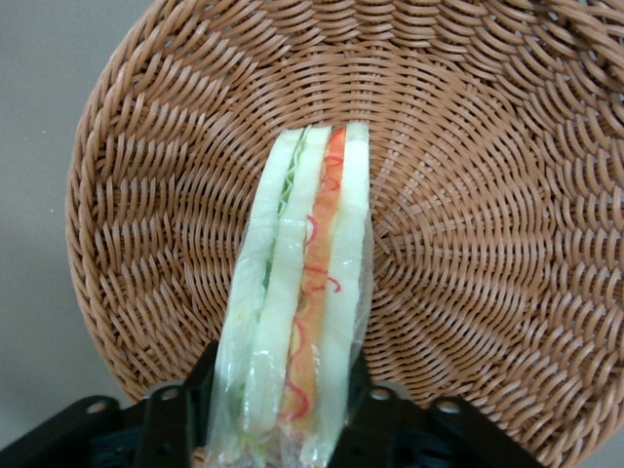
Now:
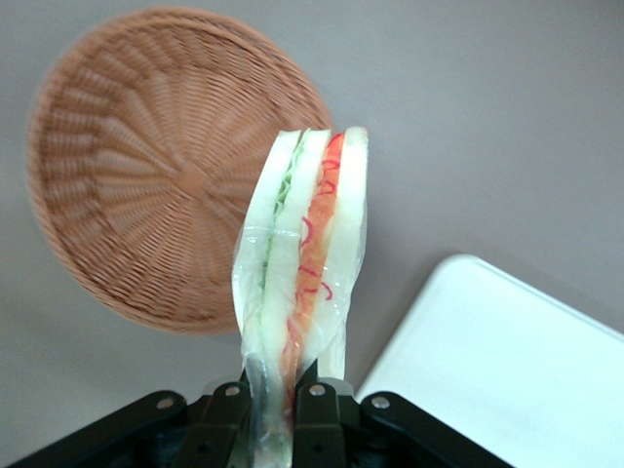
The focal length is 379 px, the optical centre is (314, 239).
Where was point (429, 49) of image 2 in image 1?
out of view
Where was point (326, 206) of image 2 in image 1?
moved
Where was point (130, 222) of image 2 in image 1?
[223, 295]
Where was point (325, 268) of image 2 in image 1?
moved
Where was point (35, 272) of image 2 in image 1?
[57, 340]
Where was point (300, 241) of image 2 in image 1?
moved
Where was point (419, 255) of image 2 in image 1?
out of view
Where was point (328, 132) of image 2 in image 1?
moved
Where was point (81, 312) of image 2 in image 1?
hidden
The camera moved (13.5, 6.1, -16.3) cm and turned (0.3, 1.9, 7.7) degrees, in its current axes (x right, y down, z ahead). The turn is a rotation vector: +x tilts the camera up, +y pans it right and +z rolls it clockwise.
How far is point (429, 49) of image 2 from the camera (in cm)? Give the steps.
Match in image 1: out of view, so can't triangulate
Depth ~ 35.4 cm
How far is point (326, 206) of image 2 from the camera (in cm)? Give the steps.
Match in image 1: it moved, so can't triangulate
Depth ~ 15.6 cm
